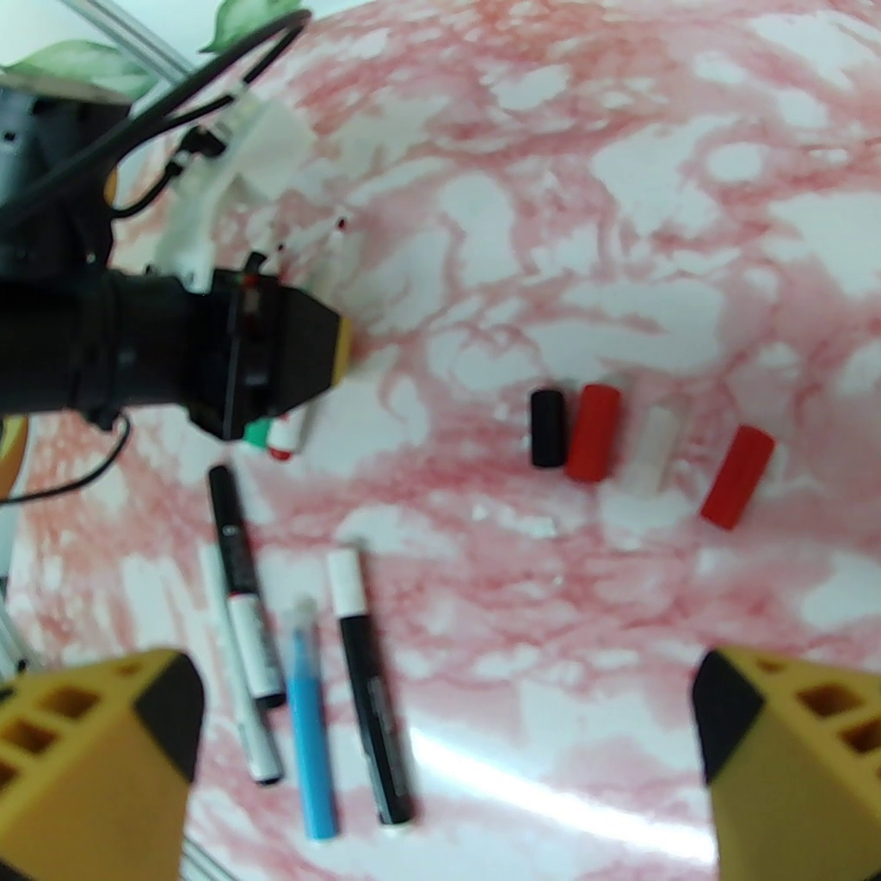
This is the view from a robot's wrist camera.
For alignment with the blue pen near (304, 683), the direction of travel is left.
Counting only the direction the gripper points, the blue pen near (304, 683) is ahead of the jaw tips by 11 cm.
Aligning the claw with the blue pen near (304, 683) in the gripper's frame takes 7 cm left and 15 cm down.
